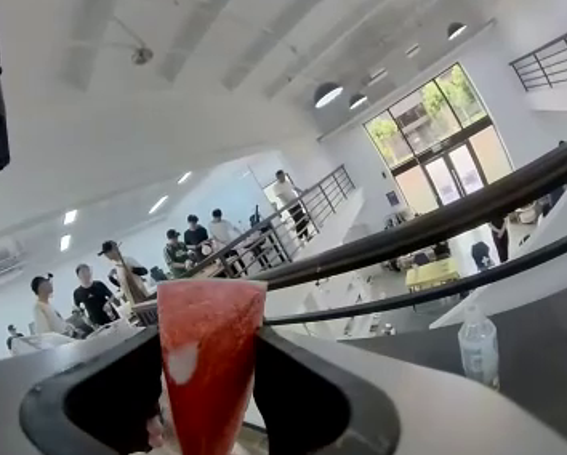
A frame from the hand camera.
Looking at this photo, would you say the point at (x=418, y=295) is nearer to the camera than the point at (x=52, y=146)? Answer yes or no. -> yes
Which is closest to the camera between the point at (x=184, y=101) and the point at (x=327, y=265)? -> point at (x=327, y=265)
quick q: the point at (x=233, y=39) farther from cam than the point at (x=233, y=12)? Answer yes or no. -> yes
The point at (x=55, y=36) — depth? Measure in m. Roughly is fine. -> 1.2
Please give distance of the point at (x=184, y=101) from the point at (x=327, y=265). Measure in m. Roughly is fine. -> 3.6
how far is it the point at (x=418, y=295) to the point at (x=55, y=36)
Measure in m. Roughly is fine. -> 3.2
